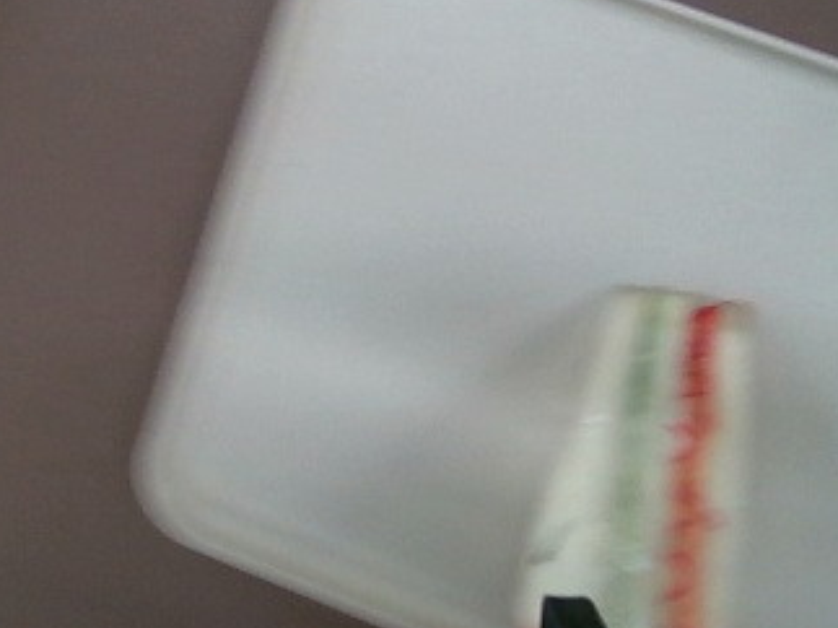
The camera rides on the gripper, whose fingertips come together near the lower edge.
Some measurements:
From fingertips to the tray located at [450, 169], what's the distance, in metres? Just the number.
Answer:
0.240
